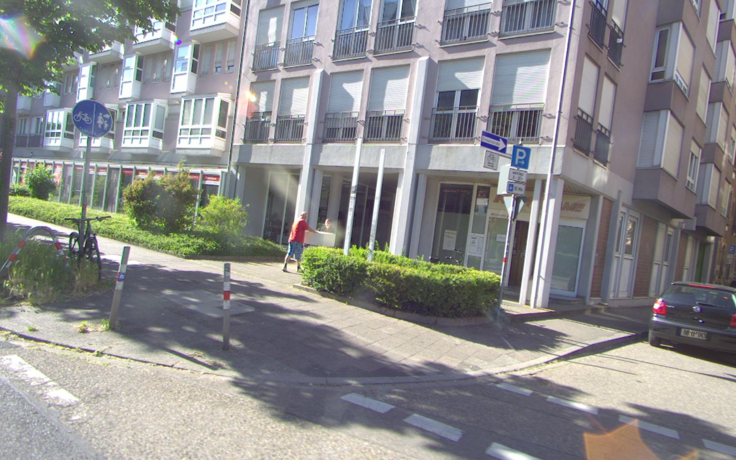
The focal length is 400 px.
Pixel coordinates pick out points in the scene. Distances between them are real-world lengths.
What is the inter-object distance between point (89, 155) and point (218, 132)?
13.0 metres

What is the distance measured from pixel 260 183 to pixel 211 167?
11.9ft

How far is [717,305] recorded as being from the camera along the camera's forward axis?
25.6ft

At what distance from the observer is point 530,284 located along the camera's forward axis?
10.3 meters

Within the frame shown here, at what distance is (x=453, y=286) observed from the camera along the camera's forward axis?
7105mm

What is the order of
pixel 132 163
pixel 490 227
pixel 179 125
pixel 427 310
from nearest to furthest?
pixel 427 310
pixel 490 227
pixel 179 125
pixel 132 163

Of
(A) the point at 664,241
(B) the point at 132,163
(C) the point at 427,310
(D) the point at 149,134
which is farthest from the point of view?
(B) the point at 132,163

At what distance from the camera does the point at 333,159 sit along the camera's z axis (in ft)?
45.6

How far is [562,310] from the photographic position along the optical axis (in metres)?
10.2

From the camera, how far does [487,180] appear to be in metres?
12.0

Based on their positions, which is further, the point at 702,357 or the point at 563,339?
the point at 702,357

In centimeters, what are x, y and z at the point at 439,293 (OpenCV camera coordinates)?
(126, 108, 705)

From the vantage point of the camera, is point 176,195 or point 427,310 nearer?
point 427,310

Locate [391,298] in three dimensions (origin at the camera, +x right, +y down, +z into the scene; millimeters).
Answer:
(421, 1182, 7230)

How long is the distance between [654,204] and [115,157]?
28116mm

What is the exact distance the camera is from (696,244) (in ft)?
70.9

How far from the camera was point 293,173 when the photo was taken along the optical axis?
17.0 meters

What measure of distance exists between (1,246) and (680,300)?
517 inches

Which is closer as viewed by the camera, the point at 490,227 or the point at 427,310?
the point at 427,310

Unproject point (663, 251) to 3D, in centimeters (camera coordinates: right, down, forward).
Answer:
(1286, 90, 1721)

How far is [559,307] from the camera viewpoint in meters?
10.7

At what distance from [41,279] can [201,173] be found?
12.1 metres

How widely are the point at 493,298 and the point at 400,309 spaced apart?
2.12 m
